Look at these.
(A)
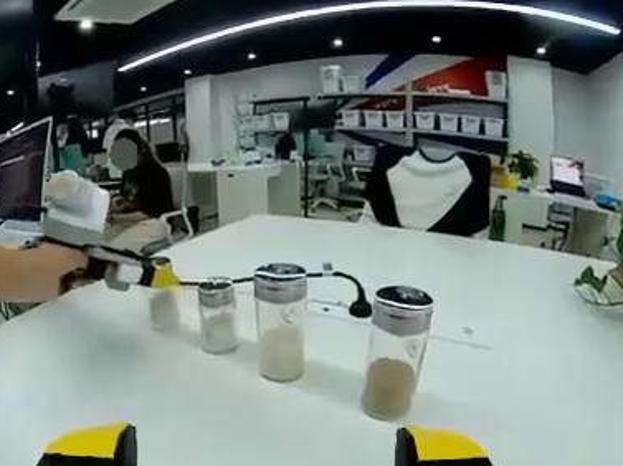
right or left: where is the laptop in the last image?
left

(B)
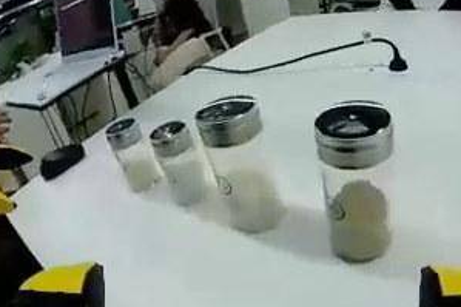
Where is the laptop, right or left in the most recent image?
left

